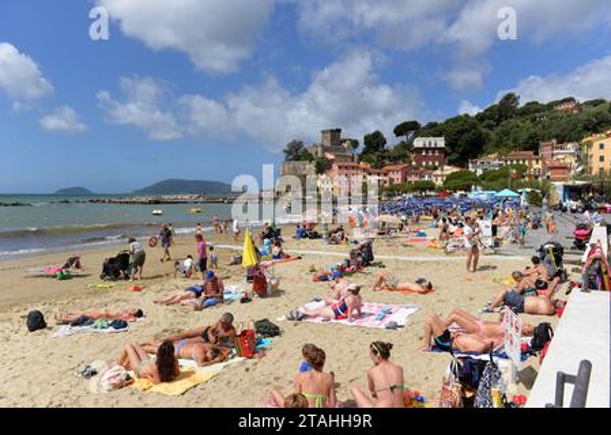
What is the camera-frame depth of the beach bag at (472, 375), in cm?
444.9
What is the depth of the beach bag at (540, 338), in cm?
550.8
